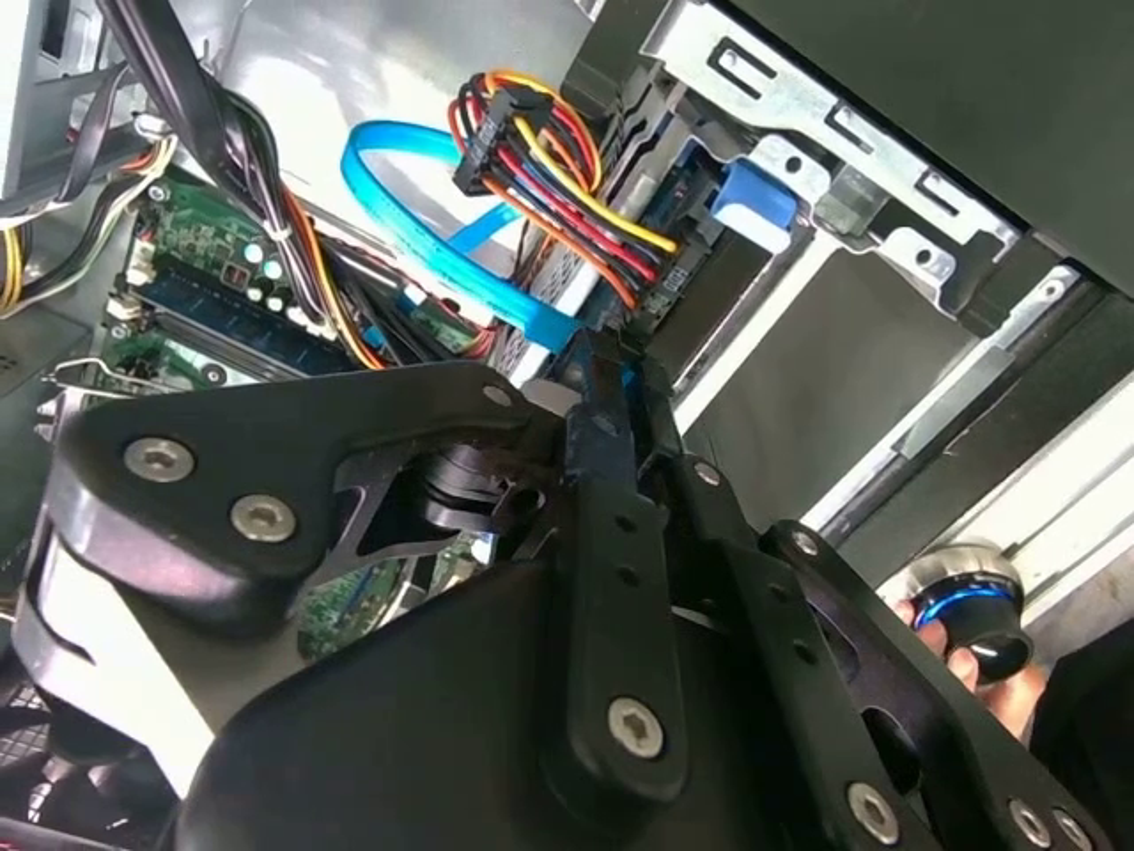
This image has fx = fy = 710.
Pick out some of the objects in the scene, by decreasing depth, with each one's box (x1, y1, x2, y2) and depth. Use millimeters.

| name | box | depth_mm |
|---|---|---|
| green circuit board | [299, 535, 480, 661] | 404 |
| green circuit board | [103, 332, 209, 390] | 322 |
| green circuit board | [409, 300, 477, 355] | 321 |
| green circuit board | [140, 176, 280, 291] | 292 |
| metal drive bracket | [748, 133, 959, 316] | 149 |
| multicolored power cable | [448, 71, 679, 308] | 147 |
| blue plastic latch | [712, 161, 797, 254] | 140 |
| metal drive bracket | [641, 0, 1019, 254] | 118 |

